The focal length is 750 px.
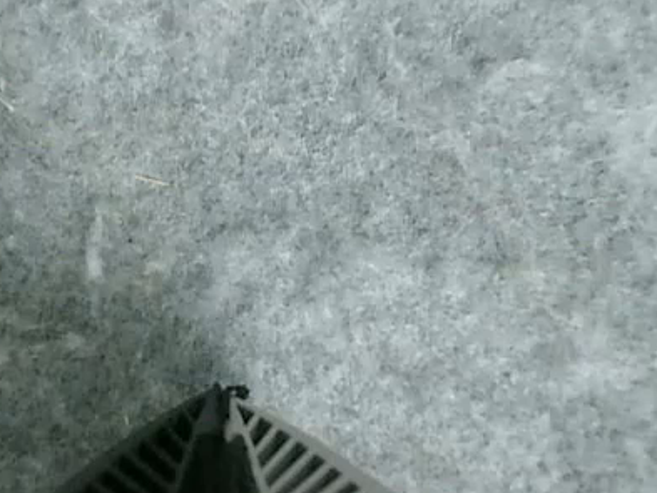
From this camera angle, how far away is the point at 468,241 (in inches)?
5.41

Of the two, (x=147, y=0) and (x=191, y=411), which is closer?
(x=191, y=411)

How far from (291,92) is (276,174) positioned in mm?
16

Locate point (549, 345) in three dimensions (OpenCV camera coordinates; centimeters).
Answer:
(3.9, 1.7, 13.5)

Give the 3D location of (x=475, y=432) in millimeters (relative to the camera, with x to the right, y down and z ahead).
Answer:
(26, 33, 133)

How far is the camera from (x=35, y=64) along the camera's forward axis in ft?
0.466

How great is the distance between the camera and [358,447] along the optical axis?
5.23 inches

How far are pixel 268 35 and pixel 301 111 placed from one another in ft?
0.051

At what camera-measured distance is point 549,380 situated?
0.134 m

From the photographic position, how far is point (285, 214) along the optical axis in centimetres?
13.8

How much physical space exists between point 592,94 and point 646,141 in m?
0.012

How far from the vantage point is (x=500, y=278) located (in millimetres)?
137

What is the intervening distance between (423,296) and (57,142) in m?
0.074

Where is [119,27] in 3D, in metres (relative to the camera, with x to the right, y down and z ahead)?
(-0.040, -0.041, 0.143)

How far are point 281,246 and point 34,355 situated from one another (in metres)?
0.050

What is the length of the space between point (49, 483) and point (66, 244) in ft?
0.144

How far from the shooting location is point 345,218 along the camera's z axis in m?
0.138

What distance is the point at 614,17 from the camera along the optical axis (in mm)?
143

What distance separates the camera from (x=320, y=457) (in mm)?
104
